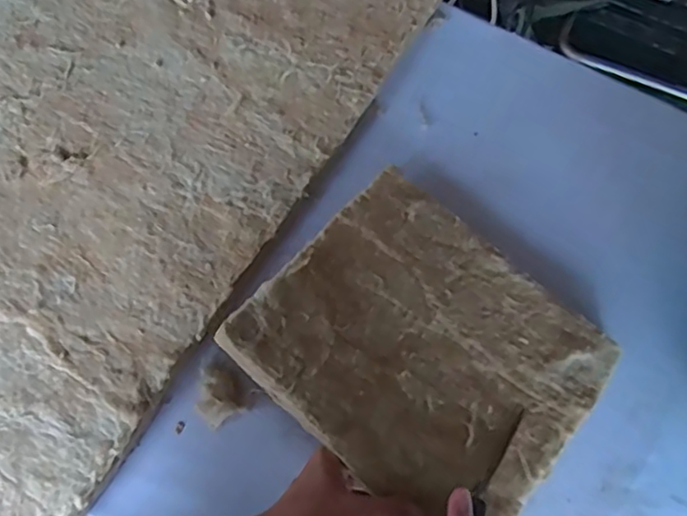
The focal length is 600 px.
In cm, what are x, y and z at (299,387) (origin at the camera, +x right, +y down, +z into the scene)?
(-3.6, 9.7, 45.7)

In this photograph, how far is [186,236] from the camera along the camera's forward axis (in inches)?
20.86

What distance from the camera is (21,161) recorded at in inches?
21.36

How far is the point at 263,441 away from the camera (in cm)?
51.6

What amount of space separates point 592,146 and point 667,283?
142 millimetres

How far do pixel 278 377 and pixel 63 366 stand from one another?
7.31 inches

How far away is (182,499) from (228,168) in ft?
0.95

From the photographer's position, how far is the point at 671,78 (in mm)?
1153

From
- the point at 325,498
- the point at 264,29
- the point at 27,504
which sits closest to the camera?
the point at 325,498

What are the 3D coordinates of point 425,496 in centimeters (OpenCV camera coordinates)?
(5.5, 16.9, 44.9)

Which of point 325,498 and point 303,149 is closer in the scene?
point 325,498

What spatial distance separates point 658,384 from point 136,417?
1.409ft

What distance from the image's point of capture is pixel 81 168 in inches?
21.32

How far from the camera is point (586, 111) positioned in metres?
0.62

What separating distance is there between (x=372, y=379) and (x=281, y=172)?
8.02 inches

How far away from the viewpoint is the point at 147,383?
0.49m

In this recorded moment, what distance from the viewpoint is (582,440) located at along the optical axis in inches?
20.82

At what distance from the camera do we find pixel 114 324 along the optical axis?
1.654 feet

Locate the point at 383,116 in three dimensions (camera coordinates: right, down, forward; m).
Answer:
(0.036, -0.141, 0.602)

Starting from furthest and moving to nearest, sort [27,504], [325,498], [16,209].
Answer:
[16,209], [27,504], [325,498]

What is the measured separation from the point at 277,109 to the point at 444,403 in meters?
0.30

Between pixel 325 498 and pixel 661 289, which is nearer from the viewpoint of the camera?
pixel 325 498

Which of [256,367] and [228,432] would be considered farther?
[228,432]
